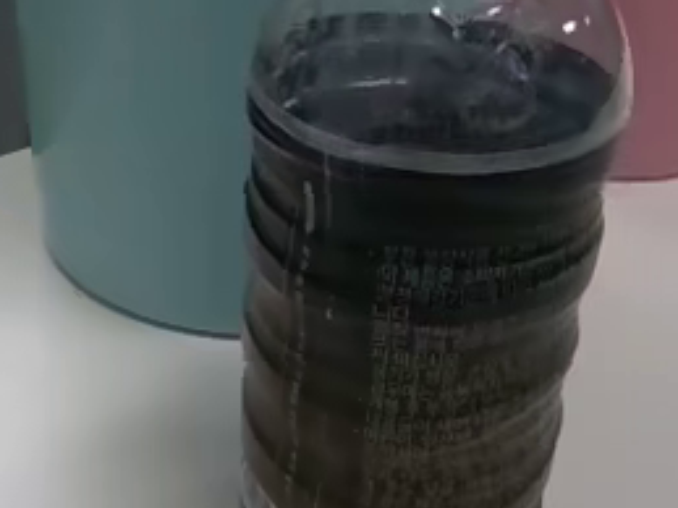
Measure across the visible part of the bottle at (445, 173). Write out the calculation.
True span ≈ 6.4 cm
Opposite edges: (249, 131), (602, 207)
Span in pixels = sqrt((602 - 249)^2 + (207 - 131)^2) = 361 px
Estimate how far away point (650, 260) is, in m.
0.362
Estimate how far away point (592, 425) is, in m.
0.286
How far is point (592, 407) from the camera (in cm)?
29.2
